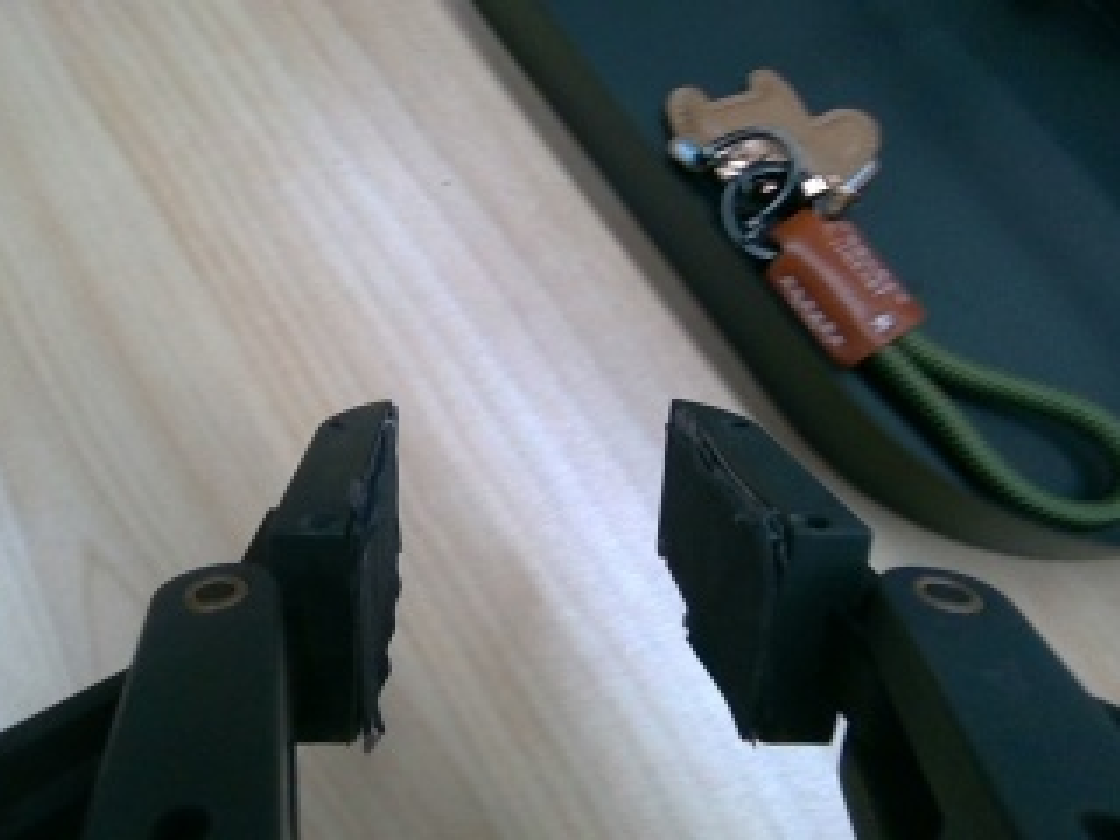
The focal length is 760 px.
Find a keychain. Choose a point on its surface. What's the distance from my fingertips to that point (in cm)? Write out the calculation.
Where the fingertips would meet: at (527, 463), depth ≈ 11.2 cm
Keychain: at (820, 239), depth ≈ 18.8 cm
Forward = object depth - fingertip depth = 18.8 - 11.2 = 7.6 cm
Right of the fingertips ≈ 7.9 cm
Down from the fingertips ≈ -5.1 cm
Total distance = √(forward² + right² + down²) = √(7.6² + 7.9² + (-5.1)²) = 12.1 cm
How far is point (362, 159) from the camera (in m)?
0.212
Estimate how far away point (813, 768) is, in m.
0.167
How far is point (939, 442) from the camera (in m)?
0.185
